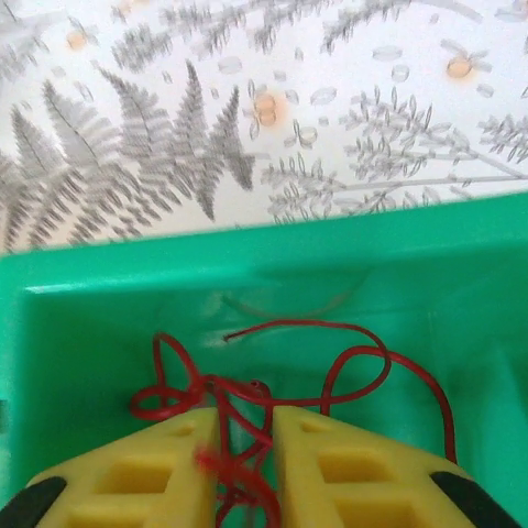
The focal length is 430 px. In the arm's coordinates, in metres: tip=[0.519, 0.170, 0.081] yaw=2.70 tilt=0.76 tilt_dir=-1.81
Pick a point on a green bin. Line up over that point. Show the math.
Green bin: at (502, 286)
Spot straight below the gripper: (278, 416)
Offset right in the image: about 0.055 m
Offset up in the image: about 0.026 m
Image right, in the arm's axes = (cos(yaw), sin(yaw)) = (cos(2.70), sin(2.70)) = (-0.904, 0.427)
Image up, in the arm's axes = (-sin(yaw), cos(yaw)) = (-0.427, -0.904)
Move = offset right * image right + offset up * image up = 0.055 * (-0.904, 0.427) + 0.026 * (-0.427, -0.904) = (-0.061, 0.000) m
New position = tip + move = (0.519, 0.170) + (-0.061, 0.000) = (0.458, 0.170) m
Length of the move = sqrt((-0.061)^2 + 0.000^2) = 0.061 m
Lined up to begin with (within 0.02 m)? 0.061 >= 0.02, so no
